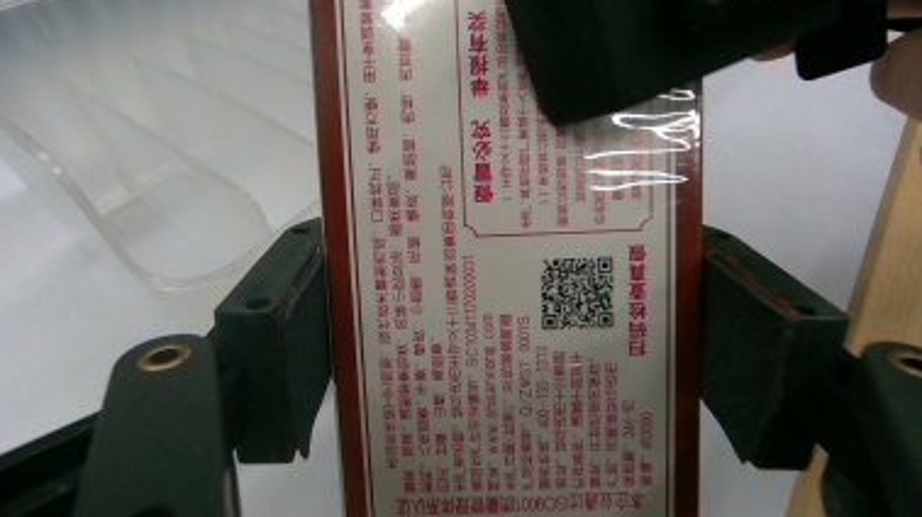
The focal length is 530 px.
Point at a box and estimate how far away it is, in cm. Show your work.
Pixel: (520, 274)
Endpoints: (352, 224), (674, 224)
Size in pixels = 674 - 352 = 322 px
Actual size ≈ 4.4 cm
Depth = focal length * actual size / size in pixels = 530 * 4.4 / 322 = 7.2 cm
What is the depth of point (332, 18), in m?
0.073
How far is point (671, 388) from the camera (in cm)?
7.6
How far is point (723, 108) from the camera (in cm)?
30.9
